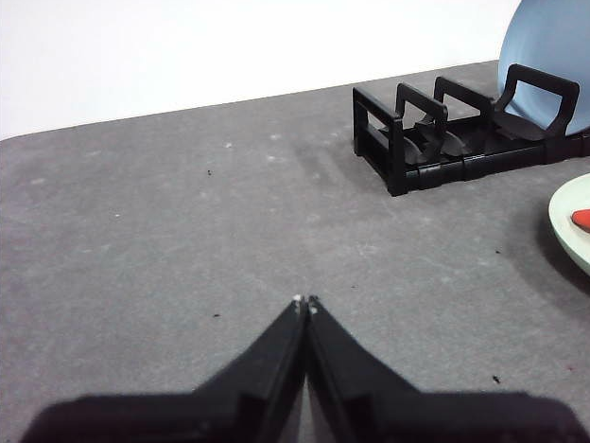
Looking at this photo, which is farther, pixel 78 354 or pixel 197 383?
pixel 78 354

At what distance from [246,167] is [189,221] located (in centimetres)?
12.5

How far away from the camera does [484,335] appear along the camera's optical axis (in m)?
0.269

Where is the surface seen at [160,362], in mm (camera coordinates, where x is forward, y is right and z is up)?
(282, -87, -91)

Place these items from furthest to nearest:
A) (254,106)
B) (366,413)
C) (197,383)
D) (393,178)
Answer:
(254,106) → (393,178) → (197,383) → (366,413)

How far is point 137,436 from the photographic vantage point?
2.05 inches

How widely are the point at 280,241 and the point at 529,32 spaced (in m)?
0.408

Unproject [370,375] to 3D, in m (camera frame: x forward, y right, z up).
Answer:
(0.084, 0.015, -0.030)

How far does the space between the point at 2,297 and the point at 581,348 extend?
422 millimetres

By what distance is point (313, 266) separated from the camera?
1.138 ft

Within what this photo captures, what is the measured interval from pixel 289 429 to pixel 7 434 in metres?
0.234

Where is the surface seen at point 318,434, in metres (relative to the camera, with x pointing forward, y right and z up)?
(0.108, 0.006, -0.053)

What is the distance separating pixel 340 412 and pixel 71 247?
397 millimetres

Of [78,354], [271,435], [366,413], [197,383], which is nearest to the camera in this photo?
[366,413]

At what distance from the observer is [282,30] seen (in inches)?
28.61

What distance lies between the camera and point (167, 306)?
12.82 inches

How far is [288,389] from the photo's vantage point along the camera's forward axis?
0.096 m

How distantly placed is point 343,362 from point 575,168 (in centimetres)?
44.8

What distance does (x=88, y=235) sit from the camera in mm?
423

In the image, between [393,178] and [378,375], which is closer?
[378,375]

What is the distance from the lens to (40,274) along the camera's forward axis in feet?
1.233

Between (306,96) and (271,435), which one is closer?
(271,435)

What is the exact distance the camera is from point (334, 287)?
0.323 m
